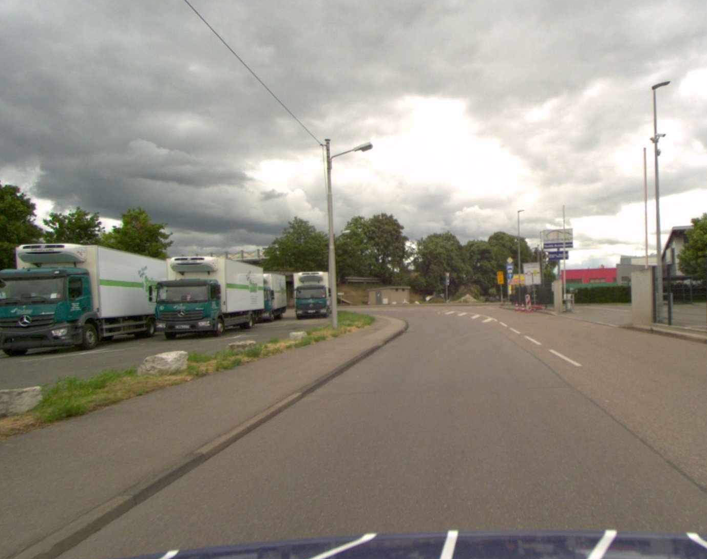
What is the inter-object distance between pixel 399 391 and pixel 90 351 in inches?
589

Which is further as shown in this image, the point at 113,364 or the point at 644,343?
the point at 113,364

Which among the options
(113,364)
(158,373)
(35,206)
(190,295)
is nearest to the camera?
(158,373)

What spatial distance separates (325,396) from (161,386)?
2944 mm

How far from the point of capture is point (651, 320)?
1503cm

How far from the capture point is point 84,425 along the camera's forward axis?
6861 mm

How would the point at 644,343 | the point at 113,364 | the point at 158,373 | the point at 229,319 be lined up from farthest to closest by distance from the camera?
the point at 229,319 > the point at 113,364 > the point at 644,343 > the point at 158,373

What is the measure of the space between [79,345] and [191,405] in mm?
13200

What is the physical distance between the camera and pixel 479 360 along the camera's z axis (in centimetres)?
1127

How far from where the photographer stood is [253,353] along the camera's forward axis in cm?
1205

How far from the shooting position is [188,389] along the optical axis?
9.04m

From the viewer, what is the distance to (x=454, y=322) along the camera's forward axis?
28264 millimetres

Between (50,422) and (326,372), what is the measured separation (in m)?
5.21

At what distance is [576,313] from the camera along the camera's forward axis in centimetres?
2574

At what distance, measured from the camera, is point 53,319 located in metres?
18.4

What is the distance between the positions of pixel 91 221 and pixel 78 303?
164 ft

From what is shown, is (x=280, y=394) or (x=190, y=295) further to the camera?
(x=190, y=295)

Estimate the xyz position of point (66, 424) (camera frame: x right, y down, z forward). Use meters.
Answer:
(-3.38, 1.80, 6.62)

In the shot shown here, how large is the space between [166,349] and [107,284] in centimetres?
429

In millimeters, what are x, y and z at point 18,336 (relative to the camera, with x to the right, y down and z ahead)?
(-10669, 1964, 18346)

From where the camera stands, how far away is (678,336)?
478 inches

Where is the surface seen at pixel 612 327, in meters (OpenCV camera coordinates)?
(10.74, 1.96, 17.37)

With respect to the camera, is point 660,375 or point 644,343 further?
point 644,343
